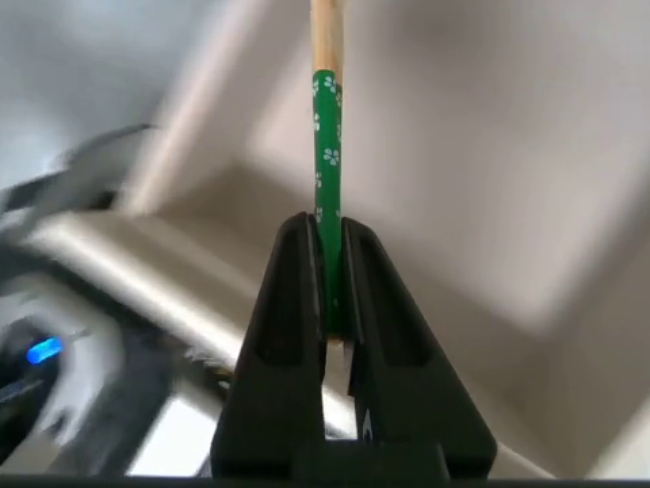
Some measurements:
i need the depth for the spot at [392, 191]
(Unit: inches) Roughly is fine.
~16 inches

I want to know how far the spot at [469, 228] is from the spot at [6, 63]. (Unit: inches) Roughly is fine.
~36 inches

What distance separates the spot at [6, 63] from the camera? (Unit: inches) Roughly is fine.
~32 inches

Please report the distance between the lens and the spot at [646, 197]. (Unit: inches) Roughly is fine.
~15 inches

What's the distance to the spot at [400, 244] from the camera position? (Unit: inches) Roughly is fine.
~16 inches

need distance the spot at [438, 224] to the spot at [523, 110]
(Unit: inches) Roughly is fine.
~5 inches

